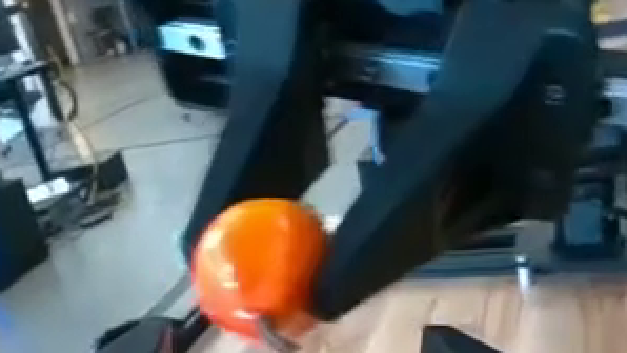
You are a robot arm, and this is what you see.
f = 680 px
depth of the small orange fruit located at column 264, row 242 13.0 centimetres
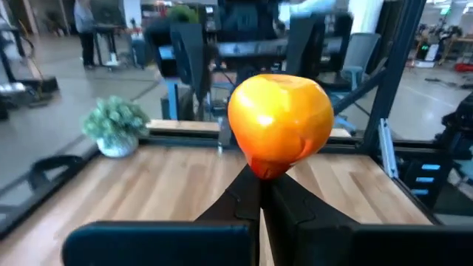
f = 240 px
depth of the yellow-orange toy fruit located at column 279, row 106 7.8 centimetres
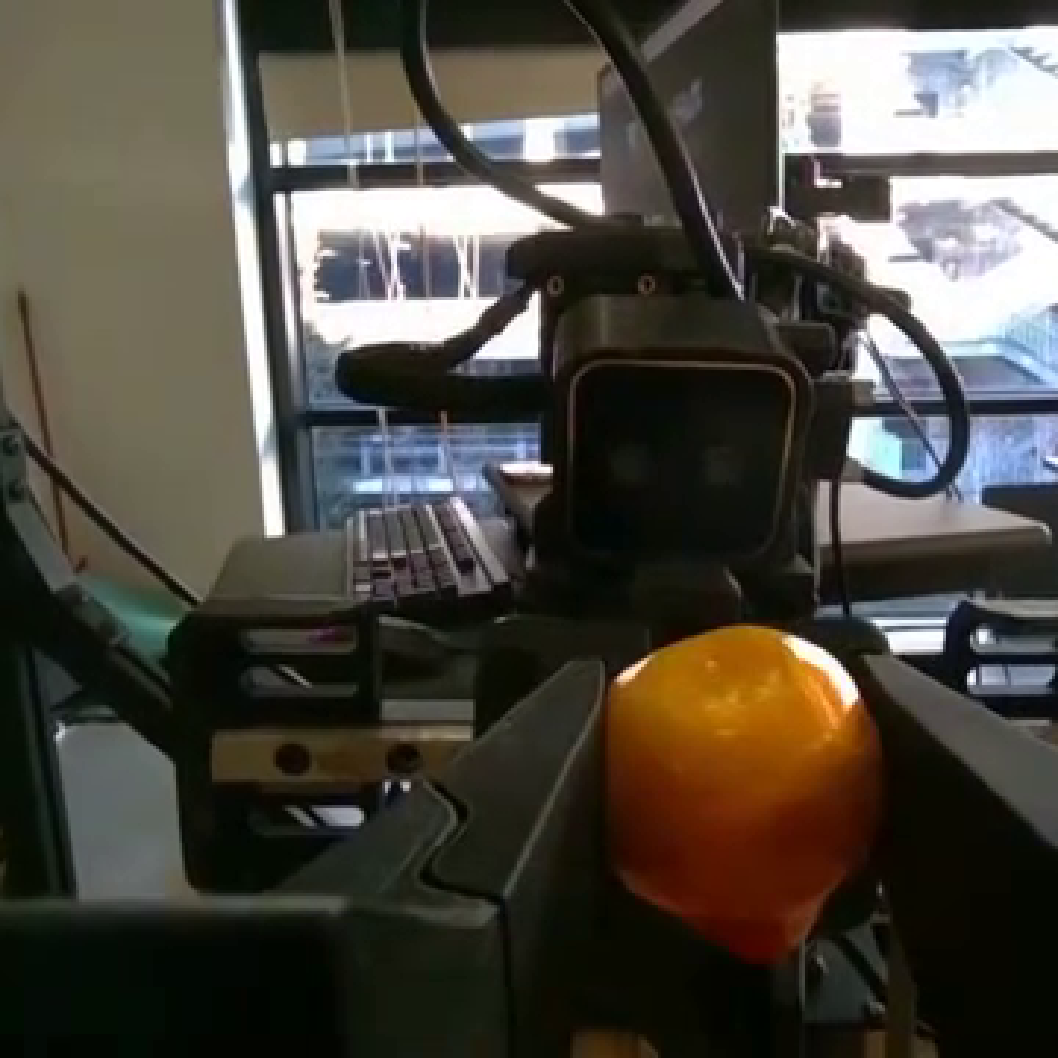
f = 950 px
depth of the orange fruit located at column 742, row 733 8.5 centimetres
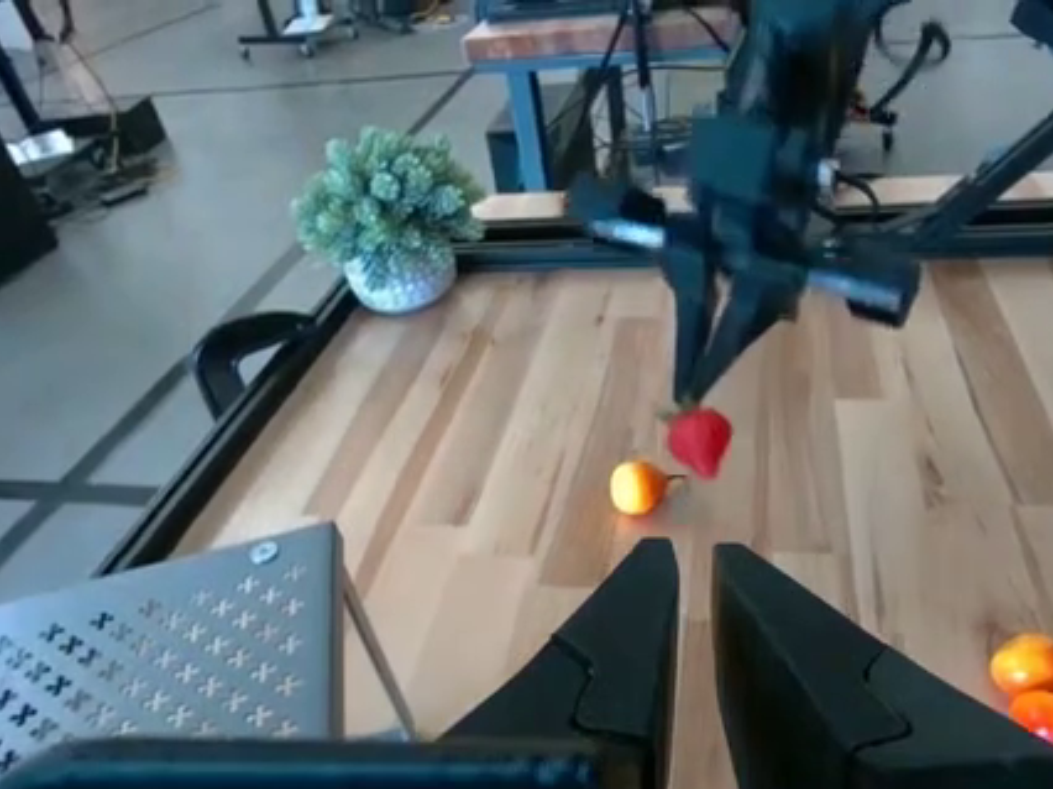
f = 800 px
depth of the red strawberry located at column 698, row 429 38.2 centimetres
